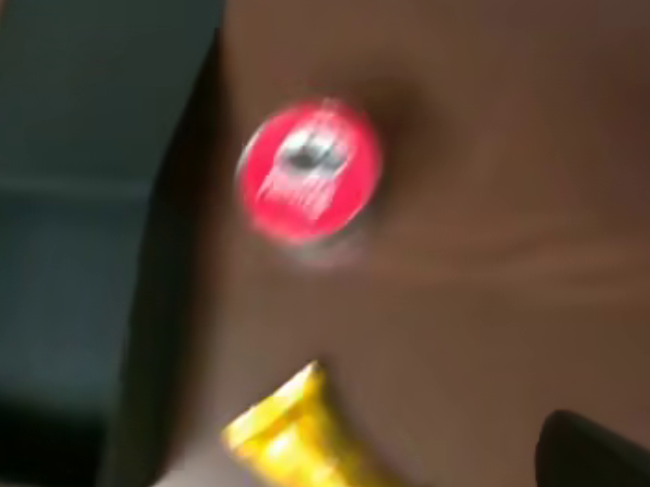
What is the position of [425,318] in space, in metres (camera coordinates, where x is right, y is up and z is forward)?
(0.062, -0.048, 0.395)

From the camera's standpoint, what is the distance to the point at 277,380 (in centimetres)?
39.4

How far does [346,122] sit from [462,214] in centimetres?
12.7

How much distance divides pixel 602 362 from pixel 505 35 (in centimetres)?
22.2

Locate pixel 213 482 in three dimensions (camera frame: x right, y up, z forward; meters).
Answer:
(-0.073, -0.156, 0.384)

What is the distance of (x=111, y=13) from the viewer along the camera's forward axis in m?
0.462

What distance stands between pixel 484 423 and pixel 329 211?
17.1 cm

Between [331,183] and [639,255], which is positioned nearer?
[331,183]

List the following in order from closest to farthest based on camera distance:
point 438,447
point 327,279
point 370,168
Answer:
point 370,168
point 438,447
point 327,279

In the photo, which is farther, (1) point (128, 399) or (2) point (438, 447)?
(2) point (438, 447)

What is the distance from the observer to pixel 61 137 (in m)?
0.374

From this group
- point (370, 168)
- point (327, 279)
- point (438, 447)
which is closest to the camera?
point (370, 168)

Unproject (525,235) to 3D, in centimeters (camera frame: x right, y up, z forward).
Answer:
(12.4, 0.5, 40.0)

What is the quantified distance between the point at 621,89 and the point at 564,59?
0.040 meters

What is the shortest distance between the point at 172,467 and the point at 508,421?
214 millimetres

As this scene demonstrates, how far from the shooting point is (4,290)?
420 mm

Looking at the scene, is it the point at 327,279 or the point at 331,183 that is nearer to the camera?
the point at 331,183

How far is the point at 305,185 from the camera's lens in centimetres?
31.4

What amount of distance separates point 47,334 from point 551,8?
1.376 feet

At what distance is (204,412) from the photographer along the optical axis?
0.393 m

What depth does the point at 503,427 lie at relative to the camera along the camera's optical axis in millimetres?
378

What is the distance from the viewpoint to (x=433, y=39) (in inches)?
17.05

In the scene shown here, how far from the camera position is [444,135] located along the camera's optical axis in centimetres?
41.8
